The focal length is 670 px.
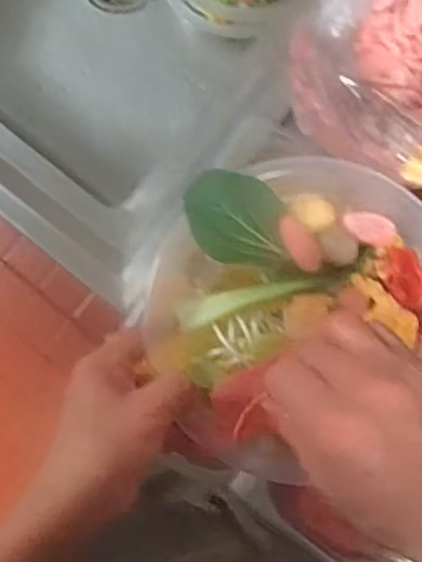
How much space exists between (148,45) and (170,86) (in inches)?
2.56

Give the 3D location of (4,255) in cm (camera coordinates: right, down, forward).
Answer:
(-46.3, -5.5, 153.2)

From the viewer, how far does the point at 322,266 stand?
48.2cm

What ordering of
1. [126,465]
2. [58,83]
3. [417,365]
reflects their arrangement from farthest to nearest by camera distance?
[58,83] > [126,465] > [417,365]

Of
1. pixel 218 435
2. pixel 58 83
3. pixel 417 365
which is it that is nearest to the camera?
pixel 417 365

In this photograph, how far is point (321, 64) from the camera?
1.617ft

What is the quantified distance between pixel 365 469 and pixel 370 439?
17mm

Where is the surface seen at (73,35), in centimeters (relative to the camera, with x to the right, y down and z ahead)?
(-19.1, -34.2, 95.9)

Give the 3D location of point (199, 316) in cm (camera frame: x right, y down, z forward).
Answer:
(-0.8, 2.6, 48.2)

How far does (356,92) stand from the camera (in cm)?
47.1

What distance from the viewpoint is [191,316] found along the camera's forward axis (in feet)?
1.585

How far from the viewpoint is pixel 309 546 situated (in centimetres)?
58.1

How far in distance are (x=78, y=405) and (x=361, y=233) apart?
9.24 inches

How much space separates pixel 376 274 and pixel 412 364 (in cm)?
12.5

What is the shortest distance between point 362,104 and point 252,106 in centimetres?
19.2

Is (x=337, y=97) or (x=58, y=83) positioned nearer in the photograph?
(x=337, y=97)

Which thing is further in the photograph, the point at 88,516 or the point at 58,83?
the point at 58,83

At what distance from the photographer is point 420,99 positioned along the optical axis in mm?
567

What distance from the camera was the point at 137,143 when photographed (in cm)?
96.1

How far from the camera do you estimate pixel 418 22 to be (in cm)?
56.5

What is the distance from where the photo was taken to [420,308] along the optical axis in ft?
1.592

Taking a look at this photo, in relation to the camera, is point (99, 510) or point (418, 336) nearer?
point (99, 510)

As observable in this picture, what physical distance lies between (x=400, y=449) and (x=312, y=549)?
1.010 feet
